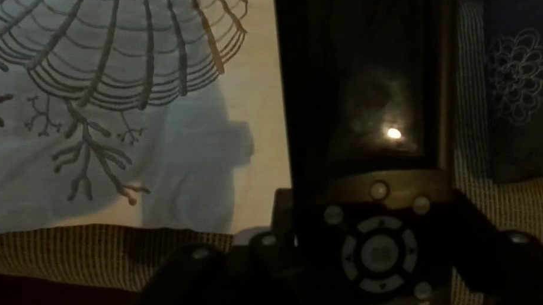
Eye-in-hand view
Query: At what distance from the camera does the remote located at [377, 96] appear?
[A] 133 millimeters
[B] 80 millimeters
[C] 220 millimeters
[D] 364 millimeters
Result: A
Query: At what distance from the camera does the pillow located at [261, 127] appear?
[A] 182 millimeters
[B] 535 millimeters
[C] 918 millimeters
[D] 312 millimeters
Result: D
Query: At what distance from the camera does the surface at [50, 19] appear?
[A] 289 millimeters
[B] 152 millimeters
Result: A
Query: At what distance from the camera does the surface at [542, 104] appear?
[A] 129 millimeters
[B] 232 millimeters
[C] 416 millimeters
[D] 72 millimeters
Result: C
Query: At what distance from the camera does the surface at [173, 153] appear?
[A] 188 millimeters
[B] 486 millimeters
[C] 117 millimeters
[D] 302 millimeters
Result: D
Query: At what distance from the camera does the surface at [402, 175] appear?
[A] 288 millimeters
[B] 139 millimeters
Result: B
